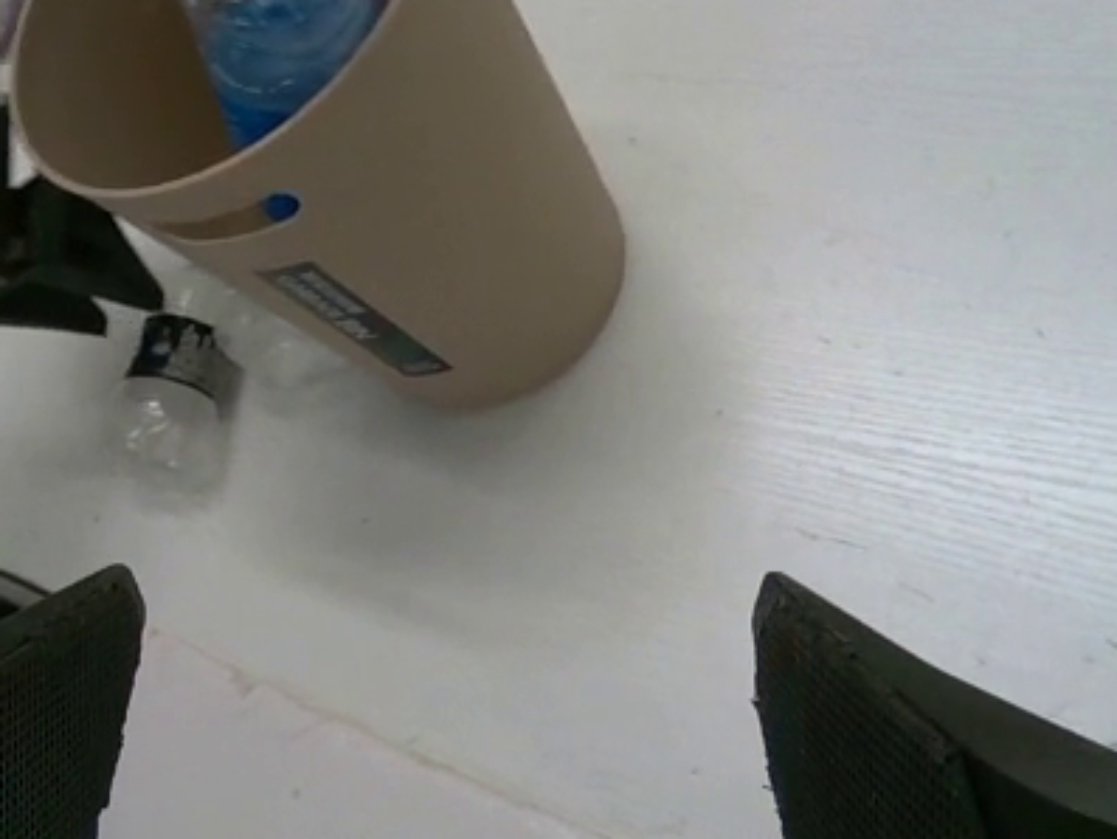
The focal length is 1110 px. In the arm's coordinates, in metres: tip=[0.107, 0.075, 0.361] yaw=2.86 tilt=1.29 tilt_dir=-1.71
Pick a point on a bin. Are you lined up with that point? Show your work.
Bin: pixel (406, 206)
Spot straight below the gripper: (849, 803)
Offset right in the image ≈ -0.112 m
Offset up in the image ≈ 0.204 m
Image right, in the arm's axes = (cos(yaw), sin(yaw)) = (cos(2.86), sin(2.86)) = (-0.961, 0.278)
Image up, in the arm's axes = (-sin(yaw), cos(yaw)) = (-0.278, -0.961)
Move = offset right × image right + offset up × image up = -0.112 × (-0.961, 0.278) + 0.204 × (-0.278, -0.961) = (0.051, -0.227) m
Target = tip + move = (0.107, 0.075) + (0.051, -0.227) = (0.158, -0.152) m
Distance to move = √(0.051² + (-0.227)²) = 0.233 m
Lined up (within 0.02 m)? 0.233 ≥ 0.02, so no
